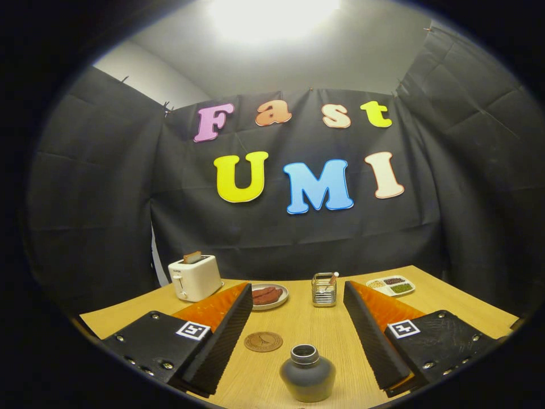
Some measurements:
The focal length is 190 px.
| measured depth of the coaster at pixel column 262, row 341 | 0.315 meters. |
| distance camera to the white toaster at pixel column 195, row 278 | 0.581 meters. |
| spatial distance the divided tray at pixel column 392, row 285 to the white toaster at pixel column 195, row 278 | 0.680 meters. |
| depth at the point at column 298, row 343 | 0.293 meters. |
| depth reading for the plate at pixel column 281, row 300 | 0.508 meters. |
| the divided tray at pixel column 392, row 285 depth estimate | 0.463 meters. |
